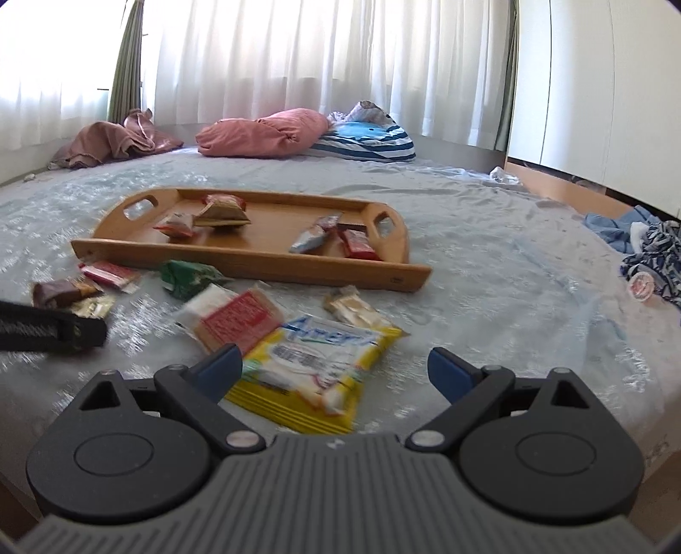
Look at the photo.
**What distance is pixel (x=99, y=356) from the camera at?**
Its depth is about 0.156 metres.

**Is pixel (x=289, y=134) less than 2 metres out from the lens?**
Yes

**What is the depth value of pixel (x=476, y=376)?**
Maybe 0.092 metres.

**Estimate the camera's range to pixel (x=196, y=91).**
The camera is 1.520 metres from pixel (x=196, y=91).

**Taking depth into account, what's the distance between pixel (x=484, y=284) and pixel (x=99, y=356)?**
Straight line: 0.350 metres.

**Depth estimate for pixel (x=320, y=16), please.**
Close to 1.347 metres.

**Does pixel (x=596, y=188) appear closer to the camera than pixel (x=484, y=284) in this picture?**
No

